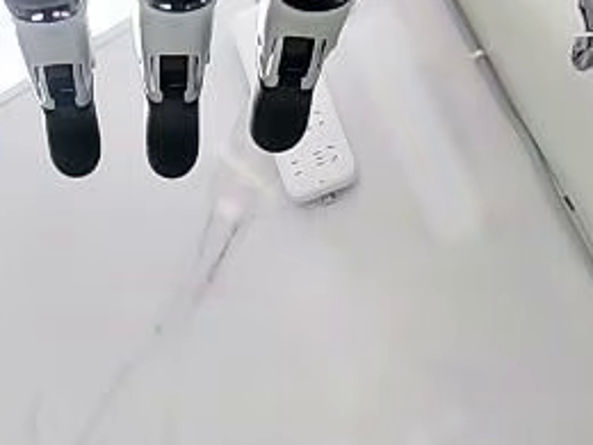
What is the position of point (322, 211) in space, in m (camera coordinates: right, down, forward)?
(0.024, -0.011, 0.762)

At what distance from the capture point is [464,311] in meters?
0.725

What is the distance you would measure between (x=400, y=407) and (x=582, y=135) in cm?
29.6

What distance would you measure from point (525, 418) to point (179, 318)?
332 millimetres

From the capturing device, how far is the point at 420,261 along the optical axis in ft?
2.434

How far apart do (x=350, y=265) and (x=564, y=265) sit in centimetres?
18.7

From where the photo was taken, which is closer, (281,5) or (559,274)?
(281,5)

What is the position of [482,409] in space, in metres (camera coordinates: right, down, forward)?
(0.164, 0.172, 0.704)

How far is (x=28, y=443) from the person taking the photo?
2.267 feet

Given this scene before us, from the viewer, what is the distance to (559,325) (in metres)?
0.707

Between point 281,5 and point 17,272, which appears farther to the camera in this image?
point 17,272

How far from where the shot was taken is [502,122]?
749 mm

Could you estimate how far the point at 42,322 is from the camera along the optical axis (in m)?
0.730

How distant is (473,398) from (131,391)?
0.326m

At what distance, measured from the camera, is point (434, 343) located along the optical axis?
0.724m

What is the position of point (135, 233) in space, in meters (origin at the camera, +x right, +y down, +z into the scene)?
(-0.173, 0.013, 0.761)

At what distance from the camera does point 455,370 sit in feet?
2.348

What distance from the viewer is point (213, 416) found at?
0.714 metres

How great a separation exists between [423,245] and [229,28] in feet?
1.034

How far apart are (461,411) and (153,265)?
1.078 feet
